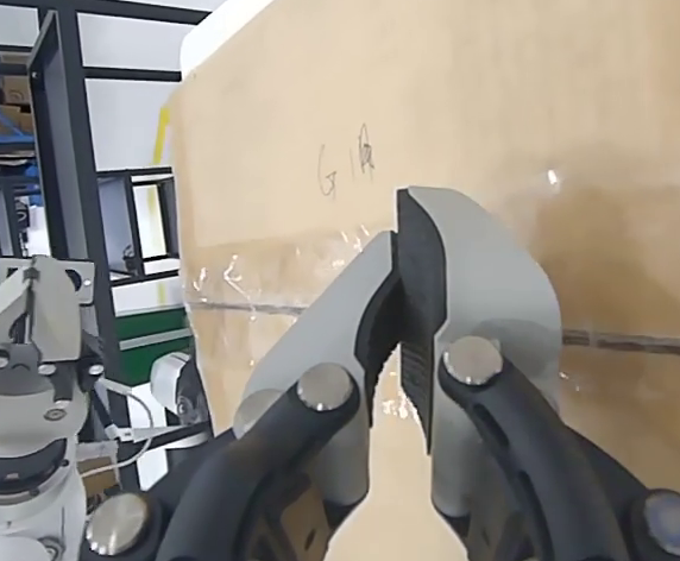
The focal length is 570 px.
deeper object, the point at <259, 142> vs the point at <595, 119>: The point at <259, 142>.
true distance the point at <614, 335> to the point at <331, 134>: 11.9 centimeters.
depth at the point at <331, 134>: 19.9 centimeters.
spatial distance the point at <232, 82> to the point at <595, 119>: 18.9 centimeters.
